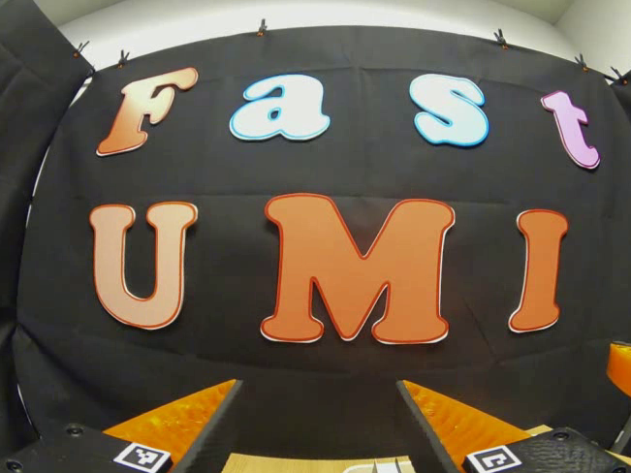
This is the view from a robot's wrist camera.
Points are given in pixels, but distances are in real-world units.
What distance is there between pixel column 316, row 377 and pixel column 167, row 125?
28.9 inches
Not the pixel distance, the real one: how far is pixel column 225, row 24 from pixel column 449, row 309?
41.7 inches
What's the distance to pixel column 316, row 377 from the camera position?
22.6 inches
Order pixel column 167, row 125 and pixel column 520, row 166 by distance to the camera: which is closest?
pixel column 520, row 166
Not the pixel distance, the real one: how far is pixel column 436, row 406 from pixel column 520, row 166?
25.5 inches
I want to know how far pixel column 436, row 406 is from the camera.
4.5 inches
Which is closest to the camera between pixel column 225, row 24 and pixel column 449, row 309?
pixel column 449, row 309
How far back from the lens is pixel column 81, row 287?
24.5 inches
